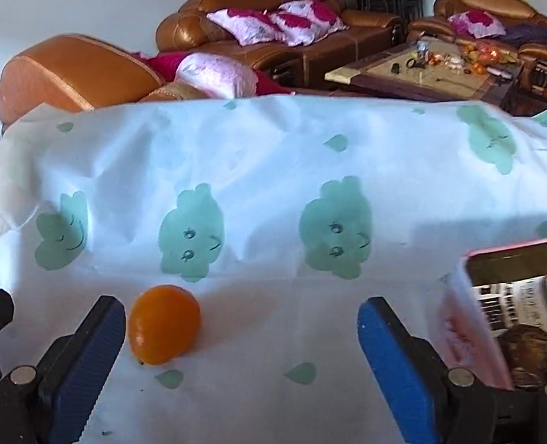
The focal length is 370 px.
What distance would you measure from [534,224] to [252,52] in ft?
6.438

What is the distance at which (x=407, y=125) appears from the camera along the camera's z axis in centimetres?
22.2

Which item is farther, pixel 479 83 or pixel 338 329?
pixel 479 83

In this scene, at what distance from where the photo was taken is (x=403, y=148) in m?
0.218

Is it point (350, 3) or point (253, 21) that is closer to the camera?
point (253, 21)

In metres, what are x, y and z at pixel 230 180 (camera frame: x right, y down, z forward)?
(-0.028, -0.027, 0.234)

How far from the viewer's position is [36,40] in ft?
5.353

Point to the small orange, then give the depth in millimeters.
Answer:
(165,325), 154 millimeters

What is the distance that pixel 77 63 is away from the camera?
94.8cm

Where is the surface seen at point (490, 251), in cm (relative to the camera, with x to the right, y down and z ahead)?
(10.0, 1.5, 14.6)

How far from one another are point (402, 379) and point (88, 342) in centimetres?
8.2

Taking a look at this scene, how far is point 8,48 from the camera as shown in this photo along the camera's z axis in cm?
151.4

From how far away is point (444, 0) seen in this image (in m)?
3.009

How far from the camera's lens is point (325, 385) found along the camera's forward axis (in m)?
0.153

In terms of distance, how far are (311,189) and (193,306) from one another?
103 millimetres

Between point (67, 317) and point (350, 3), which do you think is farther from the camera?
point (350, 3)

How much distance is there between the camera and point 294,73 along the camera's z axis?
2045mm

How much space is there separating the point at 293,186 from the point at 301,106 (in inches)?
2.36
